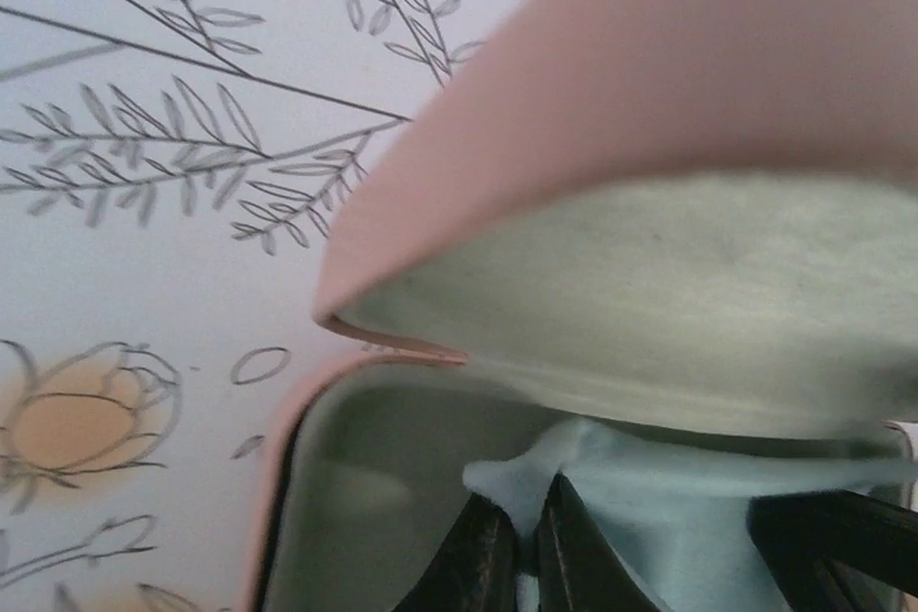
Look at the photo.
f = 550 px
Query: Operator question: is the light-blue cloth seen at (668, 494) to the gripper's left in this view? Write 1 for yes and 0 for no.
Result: 0
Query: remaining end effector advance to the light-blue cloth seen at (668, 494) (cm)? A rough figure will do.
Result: Approximately 2 centimetres.
